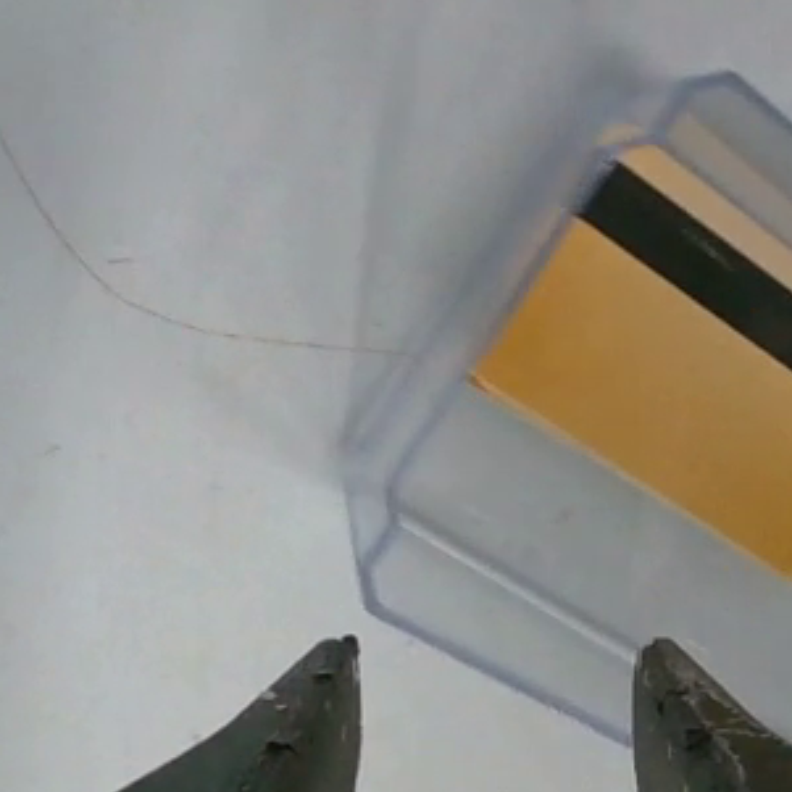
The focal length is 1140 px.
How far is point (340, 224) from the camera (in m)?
0.216
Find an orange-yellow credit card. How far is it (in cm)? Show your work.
Pixel: (688, 351)
Opposite edges: (636, 483), (791, 251)
Apparent span = √((791 − 636)² + (483 − 251)²) = 279 px
True span ≈ 5.7 cm
Depth = focal length × true span ÷ apparent span = 1140 × 5.7 ÷ 279 = 23.3 cm
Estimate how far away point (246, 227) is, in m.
0.213
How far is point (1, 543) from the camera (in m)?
0.220
